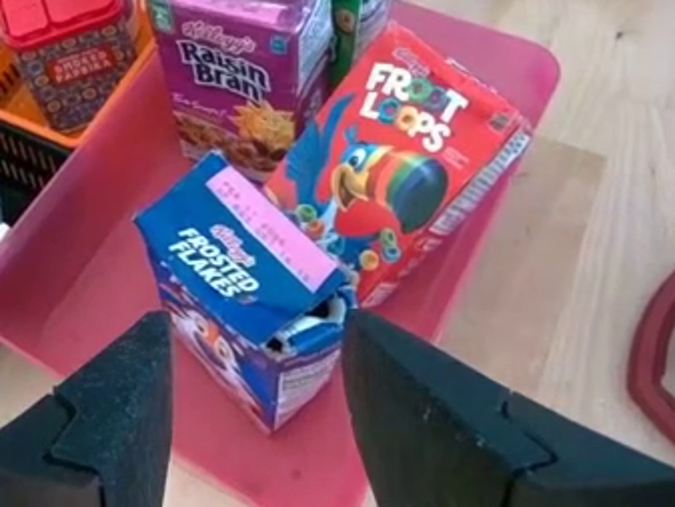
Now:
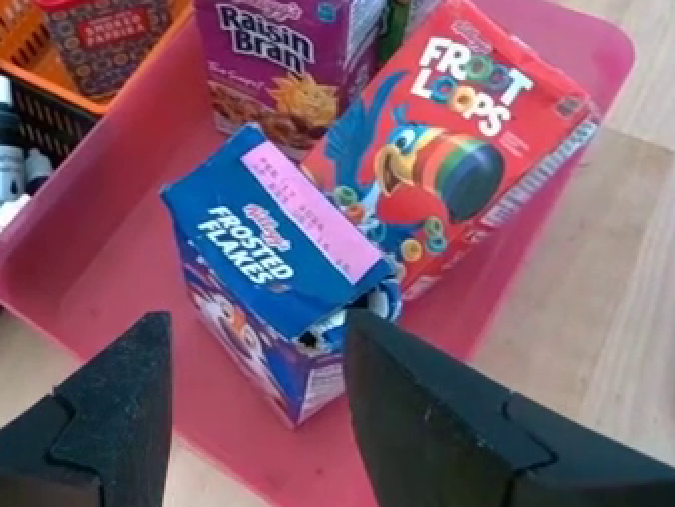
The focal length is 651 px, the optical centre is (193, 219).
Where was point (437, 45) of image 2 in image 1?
[381, 70]
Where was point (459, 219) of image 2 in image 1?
[410, 229]
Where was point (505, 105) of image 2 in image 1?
[445, 122]
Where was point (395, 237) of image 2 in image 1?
[354, 248]
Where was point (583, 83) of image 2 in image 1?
[514, 99]
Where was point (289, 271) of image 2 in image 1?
[254, 284]
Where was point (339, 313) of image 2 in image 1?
[303, 320]
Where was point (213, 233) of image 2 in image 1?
[183, 253]
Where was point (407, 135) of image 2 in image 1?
[359, 153]
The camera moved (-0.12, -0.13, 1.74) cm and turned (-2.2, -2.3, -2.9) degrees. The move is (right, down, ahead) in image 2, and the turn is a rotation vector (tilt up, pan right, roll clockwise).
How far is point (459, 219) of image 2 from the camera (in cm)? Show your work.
In image 1: (410, 229)
Lens distortion: small
Without the rotation = (410, 229) rotated by (2.2, 2.3, 2.9) degrees = (439, 216)
Parallax in x = 439 - 459 = -20 px
Pixels from centre = 439 - 193 = 246 px
Depth = (focal length × move right - pixels from centre × move ahead) / parallax = (651 × (-0.12) - 246 × 1.74) / (-20) = (-78.12 - 428.04) / (-20) = -506.16 / (-20) = 25.3 cm
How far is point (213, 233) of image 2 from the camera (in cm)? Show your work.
In image 1: (183, 253)
Lens distortion: small
Without the rotation = (183, 253) rotated by (2.2, 2.3, 2.9) degrees = (208, 228)
Parallax in x = 208 - 213 = -5 px, too small to triangulate
Depth by eye ≈ 20.4 cm
